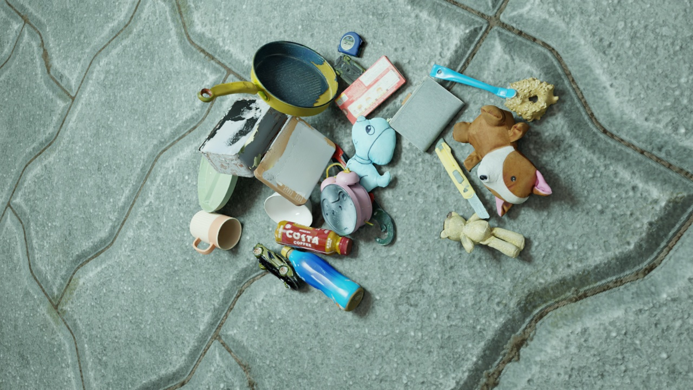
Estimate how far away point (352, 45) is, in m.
1.145
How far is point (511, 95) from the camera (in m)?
0.951
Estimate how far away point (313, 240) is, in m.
1.099
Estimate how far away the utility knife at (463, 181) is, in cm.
99.2
